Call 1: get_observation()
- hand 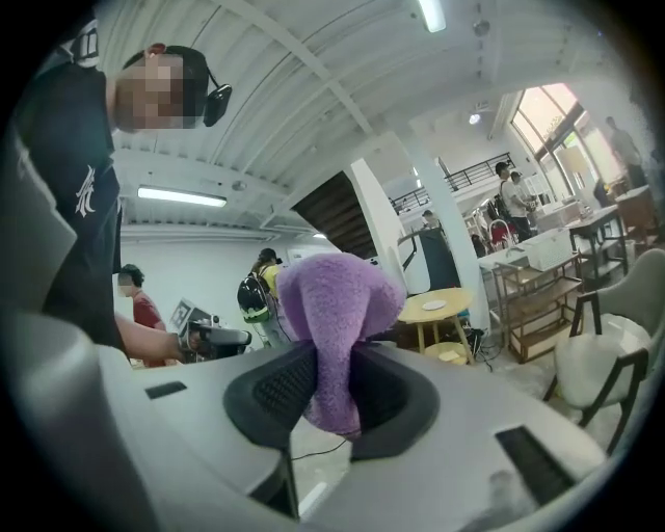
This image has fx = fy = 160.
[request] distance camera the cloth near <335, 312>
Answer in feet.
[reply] It's about 0.3 ft away.
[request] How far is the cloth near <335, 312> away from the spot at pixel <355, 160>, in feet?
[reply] Estimated: 7.9 ft.
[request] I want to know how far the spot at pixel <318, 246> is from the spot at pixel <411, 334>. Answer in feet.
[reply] 12.5 ft or so.
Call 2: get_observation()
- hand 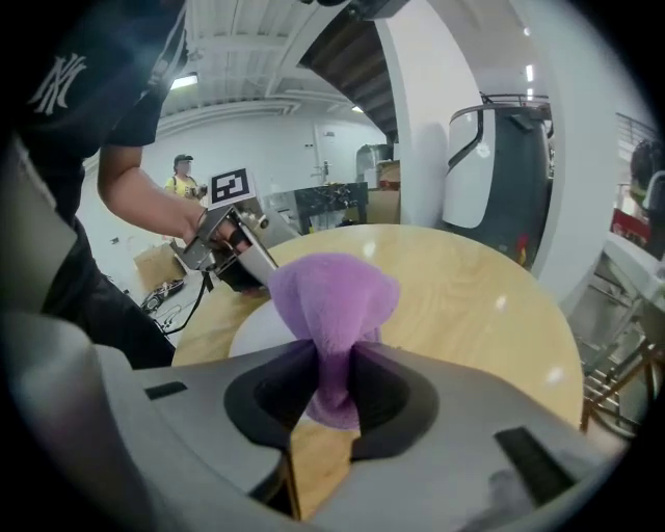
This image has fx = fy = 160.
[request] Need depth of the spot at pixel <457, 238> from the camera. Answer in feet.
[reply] Roughly 1.1 ft.
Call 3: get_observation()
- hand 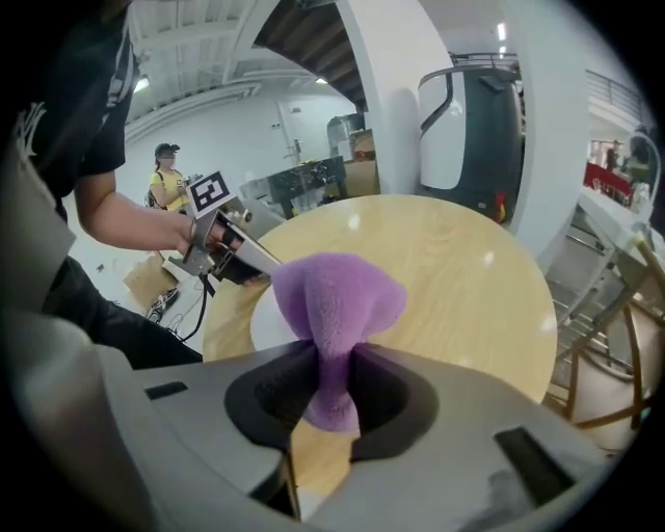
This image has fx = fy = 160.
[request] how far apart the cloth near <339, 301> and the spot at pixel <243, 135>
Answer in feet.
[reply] approx 11.0 ft
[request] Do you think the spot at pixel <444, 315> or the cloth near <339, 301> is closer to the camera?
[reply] The cloth near <339, 301> is in front.
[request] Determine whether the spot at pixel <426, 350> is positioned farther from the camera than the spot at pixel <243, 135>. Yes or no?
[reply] No
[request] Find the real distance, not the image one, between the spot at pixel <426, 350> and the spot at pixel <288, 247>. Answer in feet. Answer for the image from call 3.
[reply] About 1.0 ft.
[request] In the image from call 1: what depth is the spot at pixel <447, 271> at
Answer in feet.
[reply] 5.6 ft.
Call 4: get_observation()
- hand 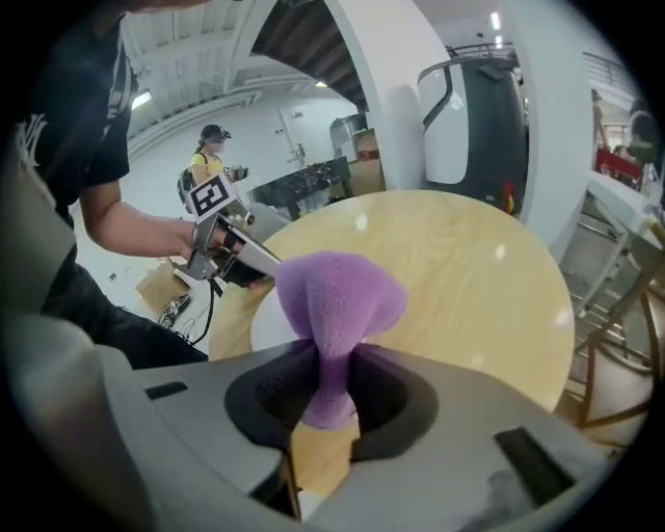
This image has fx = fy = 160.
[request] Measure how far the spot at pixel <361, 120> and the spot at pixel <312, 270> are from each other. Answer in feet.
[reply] About 7.1 ft.
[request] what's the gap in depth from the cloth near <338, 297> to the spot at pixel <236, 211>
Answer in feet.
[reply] About 0.3 ft.
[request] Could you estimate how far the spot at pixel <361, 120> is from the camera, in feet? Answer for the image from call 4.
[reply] Roughly 4.7 ft.
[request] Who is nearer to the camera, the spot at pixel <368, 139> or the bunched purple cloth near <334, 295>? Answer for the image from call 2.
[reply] The bunched purple cloth near <334, 295> is nearer.
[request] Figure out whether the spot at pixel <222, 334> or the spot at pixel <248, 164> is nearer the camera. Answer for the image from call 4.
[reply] The spot at pixel <222, 334> is closer.
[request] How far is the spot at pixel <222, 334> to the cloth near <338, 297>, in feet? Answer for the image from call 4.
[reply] Roughly 0.7 ft in a straight line.
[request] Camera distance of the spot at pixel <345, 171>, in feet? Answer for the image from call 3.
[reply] 3.1 ft.
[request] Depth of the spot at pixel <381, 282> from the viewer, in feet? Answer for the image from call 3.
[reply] Its depth is about 0.3 ft.
